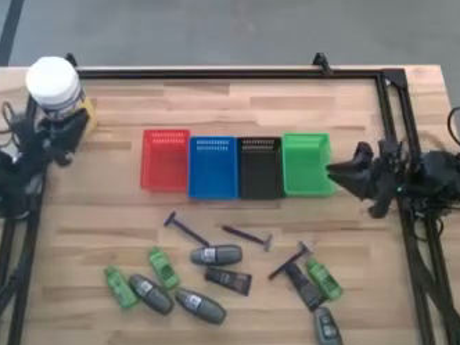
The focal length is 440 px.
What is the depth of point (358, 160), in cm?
87.7
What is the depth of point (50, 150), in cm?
78.1
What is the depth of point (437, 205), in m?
0.896
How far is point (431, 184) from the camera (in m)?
0.800
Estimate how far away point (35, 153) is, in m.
0.840
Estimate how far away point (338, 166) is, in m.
0.877
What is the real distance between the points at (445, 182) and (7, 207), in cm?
84.7
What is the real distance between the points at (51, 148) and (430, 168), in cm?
67.2
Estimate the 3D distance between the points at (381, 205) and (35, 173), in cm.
64.8
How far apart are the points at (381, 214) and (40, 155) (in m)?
0.641
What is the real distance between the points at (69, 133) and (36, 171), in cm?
9.9
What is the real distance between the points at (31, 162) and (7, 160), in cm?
4.6
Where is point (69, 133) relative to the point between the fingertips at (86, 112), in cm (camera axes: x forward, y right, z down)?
-3.8, -2.1, 4.2
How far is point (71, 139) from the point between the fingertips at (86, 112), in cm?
6.5
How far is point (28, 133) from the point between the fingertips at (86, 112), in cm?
11.6
